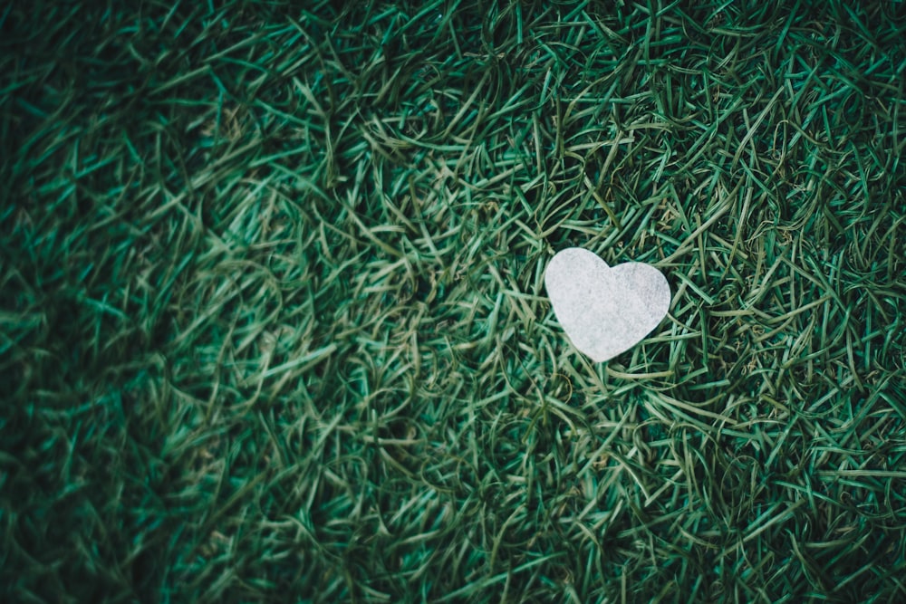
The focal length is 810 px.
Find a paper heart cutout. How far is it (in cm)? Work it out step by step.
Position in the image: (605, 302)
Opposite edges: (544, 280), (660, 321)
Size in pixels = √((660 − 544)² + (321 − 280)²) = 123 px
Physical size ≈ 3.0 cm
Distance from the camera = focal length × physical size ÷ size in pixels = 810 × 3.0 ÷ 123 = 19.8 cm
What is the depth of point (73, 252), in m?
0.202
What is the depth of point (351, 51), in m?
0.203
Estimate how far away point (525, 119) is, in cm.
20.3
